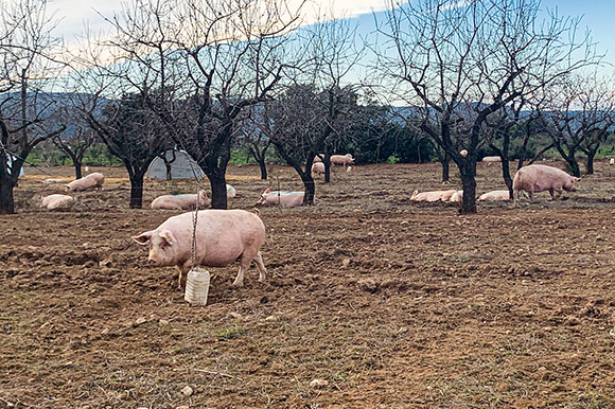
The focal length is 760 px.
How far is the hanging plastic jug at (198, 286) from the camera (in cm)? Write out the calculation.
Edges: (199, 267), (194, 305)
Real size: about 34.7 cm
Size in the image = sqrt((199 - 194)^2 + (305 - 267)^2) = 38 px
Depth = focal length * real size / size in the image = 760 * 34.7 / 38 = 694.0 cm
